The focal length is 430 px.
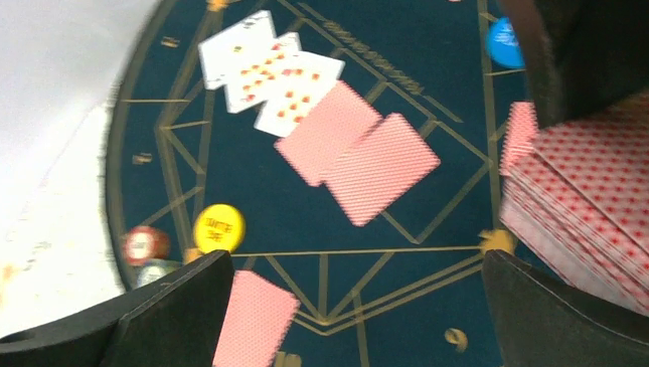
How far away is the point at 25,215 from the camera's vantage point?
0.576 meters

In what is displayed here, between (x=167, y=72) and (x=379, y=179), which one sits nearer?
(x=379, y=179)

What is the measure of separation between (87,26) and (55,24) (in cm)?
3.2

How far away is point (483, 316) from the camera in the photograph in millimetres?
308

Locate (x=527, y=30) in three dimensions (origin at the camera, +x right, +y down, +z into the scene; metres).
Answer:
(0.051, -0.038, 0.104)

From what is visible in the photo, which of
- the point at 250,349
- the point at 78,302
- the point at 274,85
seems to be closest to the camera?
the point at 250,349

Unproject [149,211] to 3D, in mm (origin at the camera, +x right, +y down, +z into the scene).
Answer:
(-186, 31, 481)

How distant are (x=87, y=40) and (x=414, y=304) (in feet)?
1.572

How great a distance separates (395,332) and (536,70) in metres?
0.267

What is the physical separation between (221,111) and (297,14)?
12.8 centimetres

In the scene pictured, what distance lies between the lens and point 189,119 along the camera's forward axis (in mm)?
490

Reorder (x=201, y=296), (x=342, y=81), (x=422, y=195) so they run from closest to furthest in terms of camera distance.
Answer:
(x=201, y=296) → (x=422, y=195) → (x=342, y=81)

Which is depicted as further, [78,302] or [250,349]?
[78,302]

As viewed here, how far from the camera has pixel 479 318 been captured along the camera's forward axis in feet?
1.012

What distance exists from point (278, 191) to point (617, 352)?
361mm

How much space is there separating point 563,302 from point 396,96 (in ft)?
1.038

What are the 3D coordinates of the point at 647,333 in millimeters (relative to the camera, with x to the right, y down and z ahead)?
(56, 26, 68)

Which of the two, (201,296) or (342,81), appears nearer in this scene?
(201,296)

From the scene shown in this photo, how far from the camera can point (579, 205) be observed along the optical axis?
9.4 centimetres

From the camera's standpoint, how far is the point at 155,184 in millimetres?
487

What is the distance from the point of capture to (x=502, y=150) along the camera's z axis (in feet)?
1.094

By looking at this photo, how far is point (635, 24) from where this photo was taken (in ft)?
0.337

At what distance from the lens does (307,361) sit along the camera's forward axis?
360 millimetres
